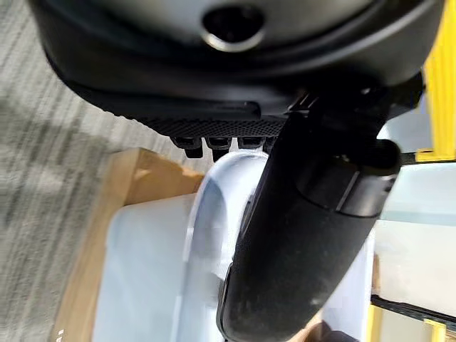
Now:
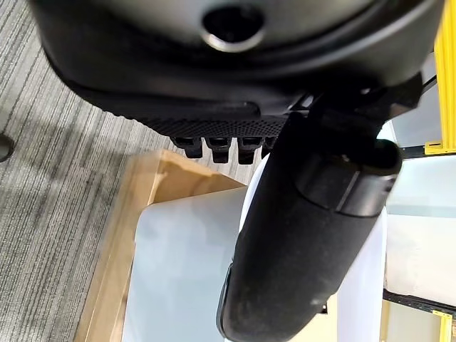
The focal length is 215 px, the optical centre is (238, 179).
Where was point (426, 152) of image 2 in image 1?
[417, 159]
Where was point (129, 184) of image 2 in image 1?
[109, 184]
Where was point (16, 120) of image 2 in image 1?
out of view
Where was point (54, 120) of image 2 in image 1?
[31, 115]
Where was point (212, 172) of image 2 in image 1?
[197, 173]
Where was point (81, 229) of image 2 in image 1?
[56, 229]
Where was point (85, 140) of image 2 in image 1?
[63, 137]
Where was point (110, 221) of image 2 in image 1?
[88, 222]
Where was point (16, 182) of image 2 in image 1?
out of view
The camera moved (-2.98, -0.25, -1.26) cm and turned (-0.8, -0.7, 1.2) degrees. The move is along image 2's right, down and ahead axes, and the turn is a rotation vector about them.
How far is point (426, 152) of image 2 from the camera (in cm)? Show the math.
Match in image 1: (417, 159)
Lens distortion: small
With the camera's turn undone = (417, 159) rotated by (0.8, 0.7, -1.2) degrees = (421, 152)
Shift in x = 421 − 426 = -5 px, too small to triangulate
Depth ≈ 70.5 cm
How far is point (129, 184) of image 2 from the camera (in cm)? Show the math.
Match in image 1: (109, 184)
Lens distortion: small
With the camera's turn undone = (109, 184) rotated by (0.8, 0.7, -1.2) degrees = (113, 184)
Shift in x = 113 − 129 = -16 px
Pixels from centre = 113 − 238 = -125 px
Depth = (focal length × move right − pixels from centre × move ahead) ÷ shift = (215 × (-2.98) − (-125) × (-1.26)) ÷ (-16) = (-640.7 − 157.5) ÷ (-16) = -798.2 ÷ (-16) = 49.9 cm
